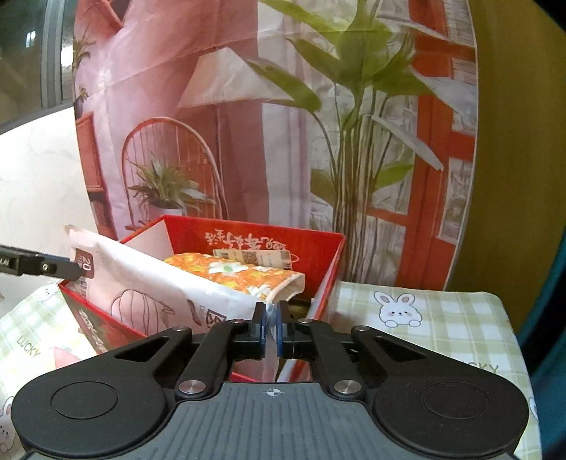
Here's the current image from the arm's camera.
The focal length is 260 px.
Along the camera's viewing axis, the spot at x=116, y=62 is 54.6 centimetres out.
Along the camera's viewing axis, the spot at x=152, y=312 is 18.2 centimetres out.
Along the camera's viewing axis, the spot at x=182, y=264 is 36.5 centimetres out.
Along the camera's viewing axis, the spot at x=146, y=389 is 5.2 centimetres out.
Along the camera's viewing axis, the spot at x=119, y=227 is 87.5 centimetres out.
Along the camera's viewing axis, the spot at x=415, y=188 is 39.4 centimetres out.
